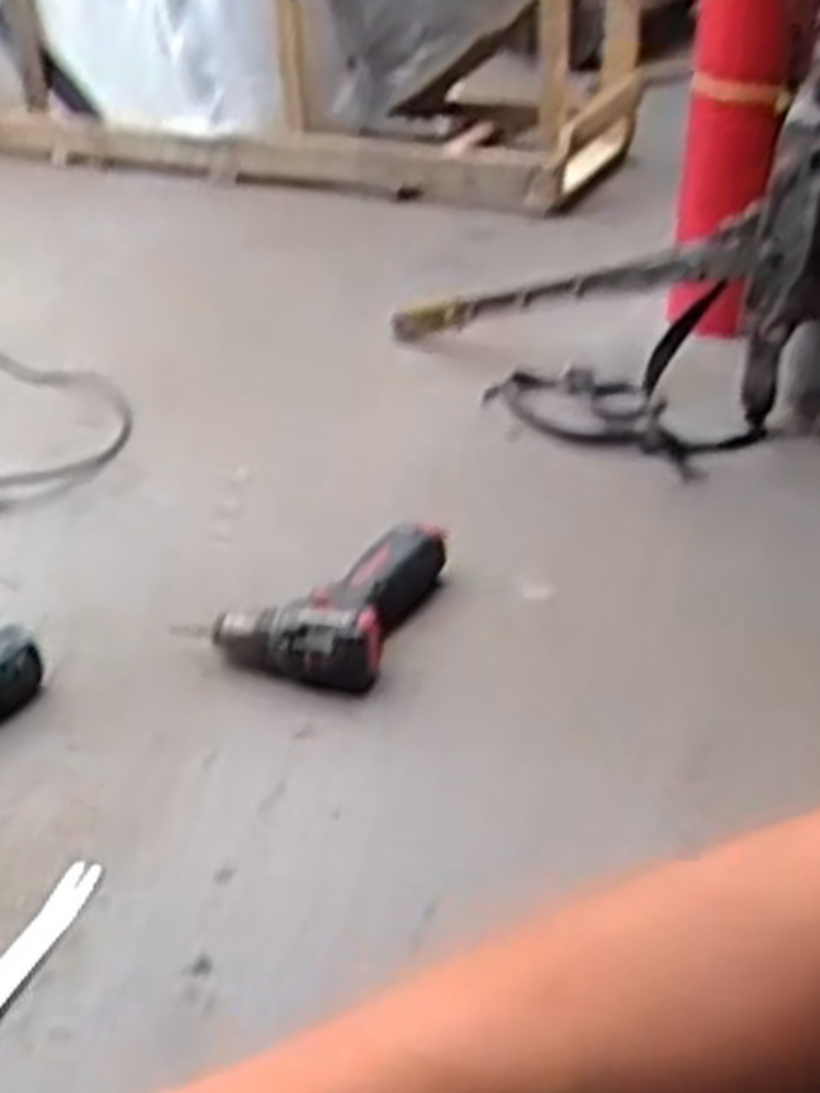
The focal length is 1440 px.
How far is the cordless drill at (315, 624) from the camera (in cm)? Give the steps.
Opposite edges: (222, 656), (446, 541)
Real size ≈ 21.5 cm
Size in the image = √((446 − 222)² + (656 − 541)²) = 252 px
Distance from the camera = focal length × real size / size in the image = 1440 × 21.5 / 252 = 122.9 cm
